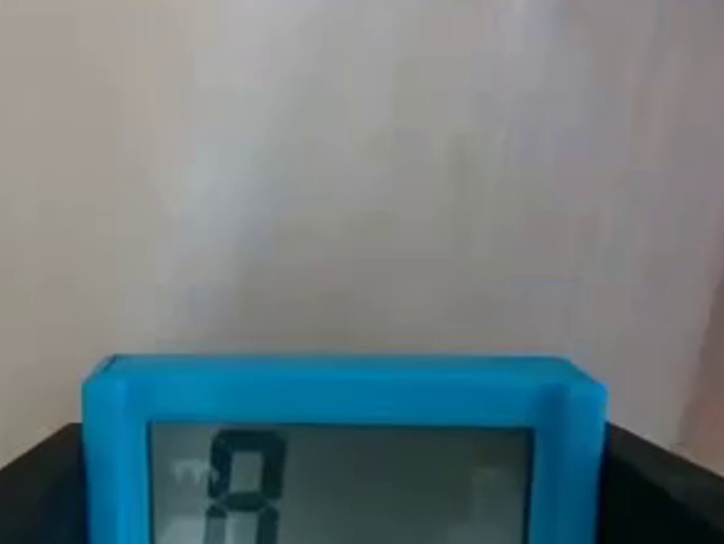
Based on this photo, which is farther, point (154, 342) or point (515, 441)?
point (154, 342)

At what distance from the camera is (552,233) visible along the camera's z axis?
136mm

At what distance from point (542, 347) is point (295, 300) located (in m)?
0.041

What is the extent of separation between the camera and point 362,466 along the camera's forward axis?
0.336ft

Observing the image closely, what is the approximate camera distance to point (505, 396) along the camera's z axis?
0.102 metres

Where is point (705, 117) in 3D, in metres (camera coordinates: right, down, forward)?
(0.055, -0.025, 0.139)

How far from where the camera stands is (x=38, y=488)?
7.9 cm

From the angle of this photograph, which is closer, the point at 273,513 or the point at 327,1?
the point at 273,513

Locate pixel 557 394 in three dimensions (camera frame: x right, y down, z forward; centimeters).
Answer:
(2.4, 1.5, 10.1)

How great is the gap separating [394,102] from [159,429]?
0.217ft

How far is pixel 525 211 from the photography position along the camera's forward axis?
0.446 ft

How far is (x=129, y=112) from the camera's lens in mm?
131

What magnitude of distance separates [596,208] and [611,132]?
0.013 metres

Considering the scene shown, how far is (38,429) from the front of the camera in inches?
5.03

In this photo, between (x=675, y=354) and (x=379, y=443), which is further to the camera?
(x=675, y=354)

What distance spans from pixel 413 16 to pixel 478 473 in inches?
2.93

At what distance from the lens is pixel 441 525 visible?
10.3 cm

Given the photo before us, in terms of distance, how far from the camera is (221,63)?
132 millimetres

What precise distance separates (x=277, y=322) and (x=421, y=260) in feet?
0.084

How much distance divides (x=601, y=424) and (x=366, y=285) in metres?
0.046

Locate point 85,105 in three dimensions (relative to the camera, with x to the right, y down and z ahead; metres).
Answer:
(-0.046, -0.027, 0.130)
